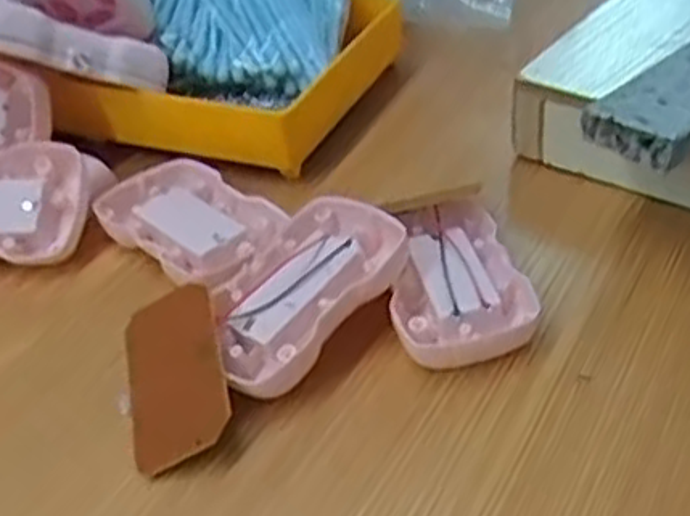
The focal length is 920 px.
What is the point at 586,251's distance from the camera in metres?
0.418

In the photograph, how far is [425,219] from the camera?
39.6cm

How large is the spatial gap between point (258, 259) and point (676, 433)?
174 millimetres

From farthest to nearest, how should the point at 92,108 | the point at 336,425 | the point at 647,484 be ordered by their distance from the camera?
1. the point at 92,108
2. the point at 336,425
3. the point at 647,484

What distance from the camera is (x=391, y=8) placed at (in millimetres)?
535

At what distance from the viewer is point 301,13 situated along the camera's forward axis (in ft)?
1.635

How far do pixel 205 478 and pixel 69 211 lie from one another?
163 mm

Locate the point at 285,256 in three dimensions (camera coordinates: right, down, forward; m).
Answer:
(-0.023, 0.000, 0.372)

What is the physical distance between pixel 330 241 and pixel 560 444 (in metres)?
0.121

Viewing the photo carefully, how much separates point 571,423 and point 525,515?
42mm

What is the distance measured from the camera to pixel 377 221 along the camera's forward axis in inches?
14.69

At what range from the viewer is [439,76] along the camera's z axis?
538mm

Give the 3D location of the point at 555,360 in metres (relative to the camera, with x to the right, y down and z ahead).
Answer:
(0.080, 0.039, 0.346)

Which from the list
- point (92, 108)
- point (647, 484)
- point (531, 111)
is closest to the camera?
point (647, 484)

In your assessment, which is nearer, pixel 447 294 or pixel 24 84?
pixel 447 294

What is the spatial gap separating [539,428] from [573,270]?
0.372 ft

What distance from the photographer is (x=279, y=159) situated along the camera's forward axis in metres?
0.452

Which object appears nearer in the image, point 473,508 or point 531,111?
point 473,508

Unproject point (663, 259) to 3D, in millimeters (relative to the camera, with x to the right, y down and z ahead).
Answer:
(138, 1, 386)

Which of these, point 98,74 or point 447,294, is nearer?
point 447,294

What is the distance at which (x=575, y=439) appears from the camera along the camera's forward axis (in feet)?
1.023

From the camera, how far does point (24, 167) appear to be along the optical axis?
0.439 meters

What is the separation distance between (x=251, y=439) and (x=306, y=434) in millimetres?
19
